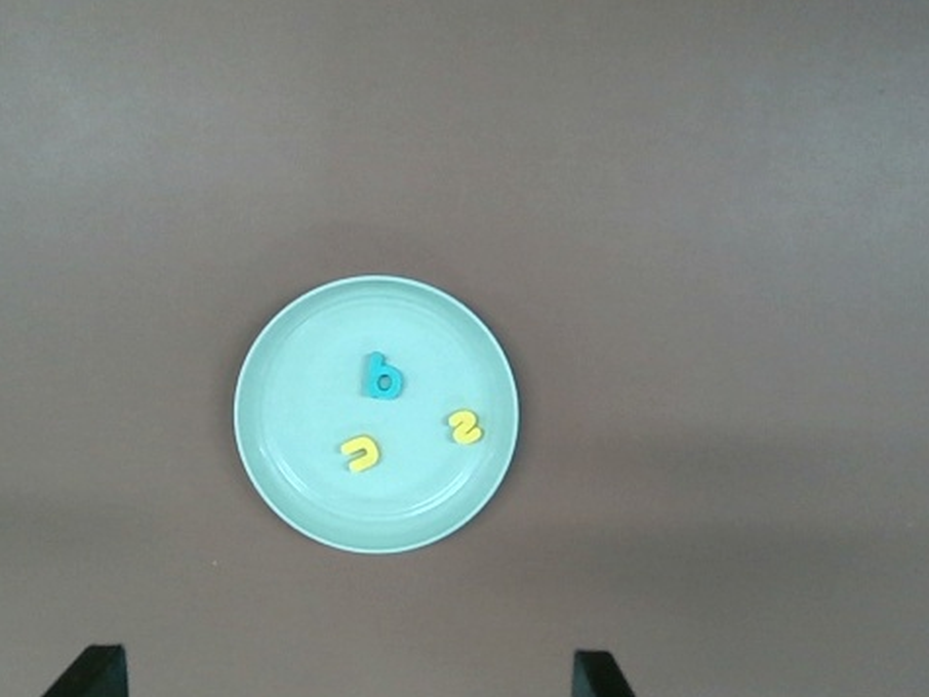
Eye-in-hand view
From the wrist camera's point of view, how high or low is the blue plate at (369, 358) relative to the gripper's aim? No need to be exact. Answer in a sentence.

That's 0.04 m up, gripper frame.

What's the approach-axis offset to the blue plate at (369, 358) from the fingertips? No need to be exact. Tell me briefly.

Around 0.38 m forward.

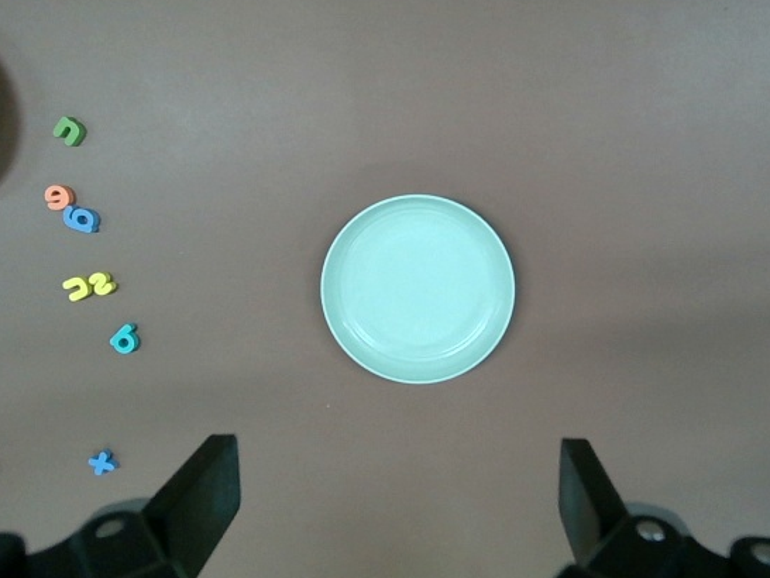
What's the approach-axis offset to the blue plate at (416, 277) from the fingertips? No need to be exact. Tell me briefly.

Around 0.41 m forward.

